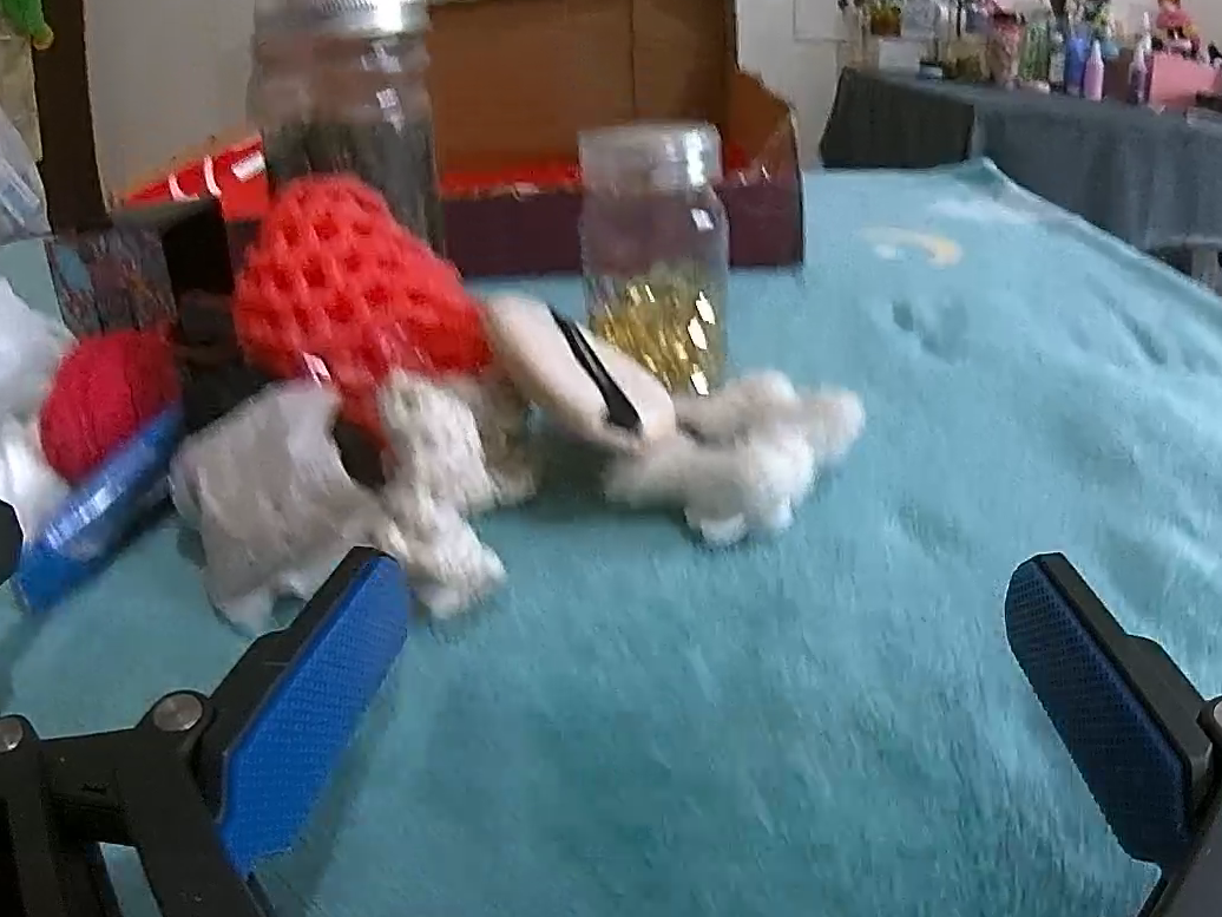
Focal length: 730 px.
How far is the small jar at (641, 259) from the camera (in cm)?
21.5
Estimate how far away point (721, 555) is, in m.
0.156
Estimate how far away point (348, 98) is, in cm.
18.1
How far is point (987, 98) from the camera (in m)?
0.915
